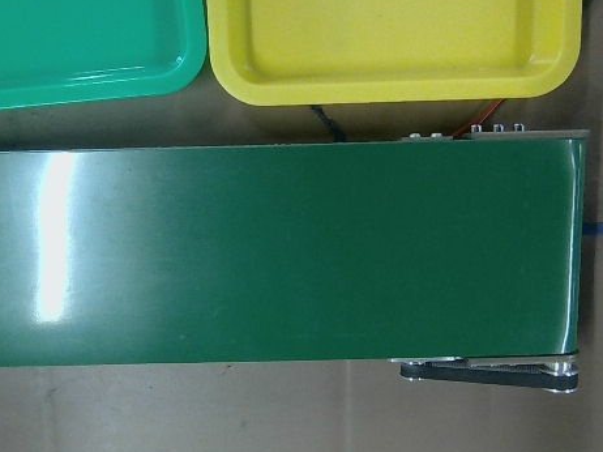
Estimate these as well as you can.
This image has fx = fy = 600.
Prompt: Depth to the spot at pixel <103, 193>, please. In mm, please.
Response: Estimated at 409 mm.

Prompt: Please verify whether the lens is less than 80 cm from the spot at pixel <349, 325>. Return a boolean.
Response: True

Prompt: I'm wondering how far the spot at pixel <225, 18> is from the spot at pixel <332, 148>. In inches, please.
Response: Around 4.9 in.

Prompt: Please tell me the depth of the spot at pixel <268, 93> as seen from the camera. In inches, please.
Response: Roughly 17.4 in.

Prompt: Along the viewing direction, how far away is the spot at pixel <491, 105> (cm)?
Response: Approximately 46.5 cm.

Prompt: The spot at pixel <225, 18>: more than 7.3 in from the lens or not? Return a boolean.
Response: True

